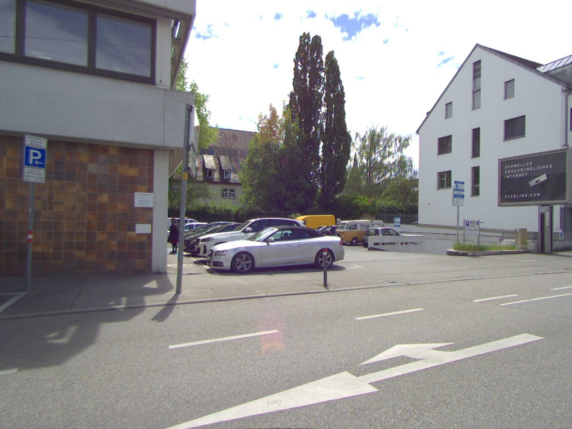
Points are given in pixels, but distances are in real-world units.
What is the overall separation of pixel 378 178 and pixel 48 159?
70201 mm

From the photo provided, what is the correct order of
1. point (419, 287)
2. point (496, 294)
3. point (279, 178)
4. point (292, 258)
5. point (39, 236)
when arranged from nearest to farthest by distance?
point (496, 294), point (419, 287), point (39, 236), point (292, 258), point (279, 178)

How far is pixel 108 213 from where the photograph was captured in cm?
951

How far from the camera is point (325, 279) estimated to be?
8912mm

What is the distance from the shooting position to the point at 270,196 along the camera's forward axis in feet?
153

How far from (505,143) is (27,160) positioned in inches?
1220

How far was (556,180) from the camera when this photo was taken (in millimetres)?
18800

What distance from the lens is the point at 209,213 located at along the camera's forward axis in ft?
136

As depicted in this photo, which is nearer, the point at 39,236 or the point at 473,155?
the point at 39,236

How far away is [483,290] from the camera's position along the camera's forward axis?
25.8ft

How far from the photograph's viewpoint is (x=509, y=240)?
2072 centimetres

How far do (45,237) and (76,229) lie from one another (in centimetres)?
72

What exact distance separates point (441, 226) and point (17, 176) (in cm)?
3270

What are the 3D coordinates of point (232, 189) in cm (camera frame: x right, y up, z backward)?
(-957, 435, -6338)

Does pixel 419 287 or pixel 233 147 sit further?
pixel 233 147

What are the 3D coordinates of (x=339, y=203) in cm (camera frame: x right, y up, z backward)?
(730, 136, -4824)

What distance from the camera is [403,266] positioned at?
11.8 m

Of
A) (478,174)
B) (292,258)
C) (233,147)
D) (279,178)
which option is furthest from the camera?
(233,147)

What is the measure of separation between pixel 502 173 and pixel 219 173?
160ft

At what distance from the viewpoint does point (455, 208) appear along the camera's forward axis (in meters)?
32.1

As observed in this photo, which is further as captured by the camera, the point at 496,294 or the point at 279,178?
the point at 279,178

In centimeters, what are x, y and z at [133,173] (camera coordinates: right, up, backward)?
(-424, 110, -979)

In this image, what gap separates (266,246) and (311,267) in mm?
1684
